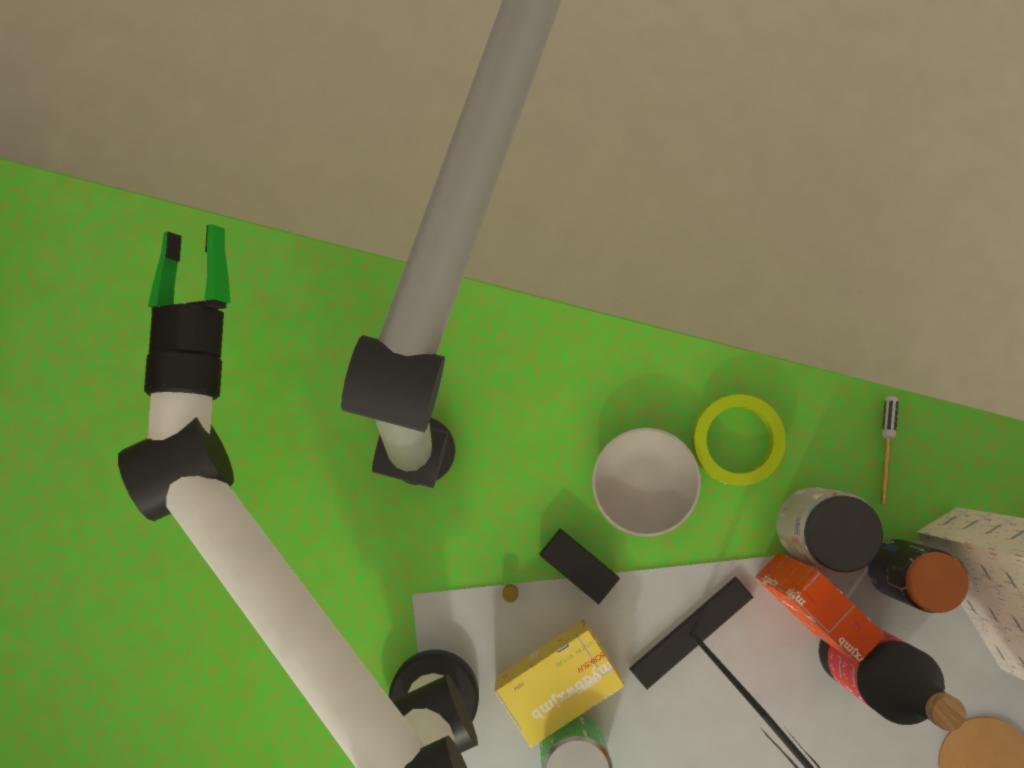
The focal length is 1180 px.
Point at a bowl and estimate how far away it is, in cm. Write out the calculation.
Position in the image: (646, 482)
Edge pixels: (598, 458), (694, 506)
Size in pixels = √((694 − 598)² + (506 − 458)²) = 107 px
Physical size ≈ 12.1 cm
Distance = focal length × physical size / size in pixels = 1180 × 12.1 / 107 = 133.4 cm
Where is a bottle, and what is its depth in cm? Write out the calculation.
Position in the image: (896, 683)
Edge pixels: (872, 708), (917, 648)
Size in pixels = √((917 − 872)² + (708 − 648)²) = 75 px
Physical size ≈ 7.3 cm
Distance = focal length × physical size / size in pixels = 1180 × 7.3 / 75 = 114.9 cm
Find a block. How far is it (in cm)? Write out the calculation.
Position in the image: (579, 566)
Edge pixels: (549, 541), (609, 591)
Size in pixels = √((609 − 549)² + (591 − 541)²) = 78 px
Physical size ≈ 8.8 cm
Distance = focal length × physical size / size in pixels = 1180 × 8.8 / 78 = 133.1 cm
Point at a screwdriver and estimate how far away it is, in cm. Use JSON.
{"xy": [889, 435], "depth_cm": 134.1}
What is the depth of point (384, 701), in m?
1.039
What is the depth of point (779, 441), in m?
1.332
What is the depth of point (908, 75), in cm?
201.1
